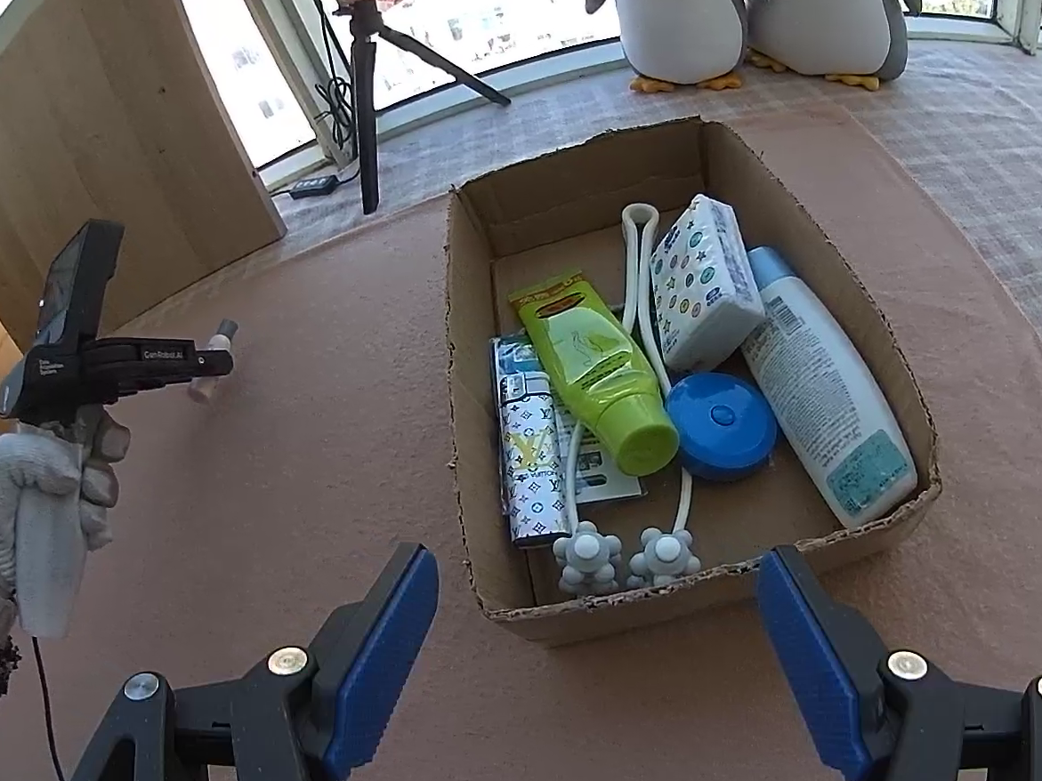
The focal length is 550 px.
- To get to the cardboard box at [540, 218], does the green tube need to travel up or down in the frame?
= up
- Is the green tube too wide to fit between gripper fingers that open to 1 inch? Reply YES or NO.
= YES
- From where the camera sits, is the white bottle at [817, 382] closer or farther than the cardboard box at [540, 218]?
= closer
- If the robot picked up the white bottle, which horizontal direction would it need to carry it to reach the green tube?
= left
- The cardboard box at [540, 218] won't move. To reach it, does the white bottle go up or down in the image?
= up
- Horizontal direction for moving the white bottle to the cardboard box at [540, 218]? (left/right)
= left
